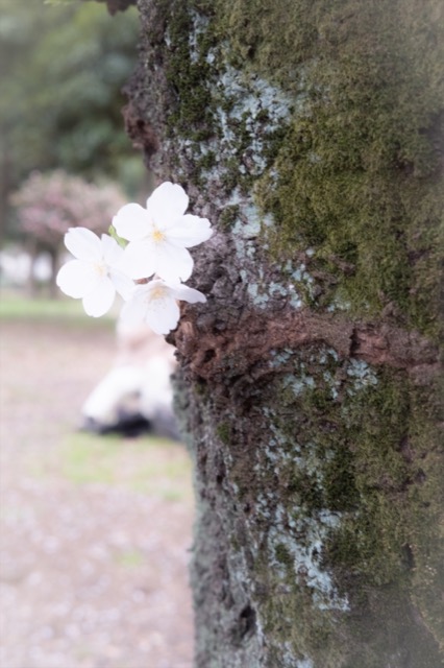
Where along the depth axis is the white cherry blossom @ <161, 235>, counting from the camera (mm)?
387

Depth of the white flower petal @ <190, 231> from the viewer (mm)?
387

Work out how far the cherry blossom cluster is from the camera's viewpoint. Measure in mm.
386

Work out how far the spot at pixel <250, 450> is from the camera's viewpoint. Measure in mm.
414

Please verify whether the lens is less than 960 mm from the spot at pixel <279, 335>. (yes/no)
Yes

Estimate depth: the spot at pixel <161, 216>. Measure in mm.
387

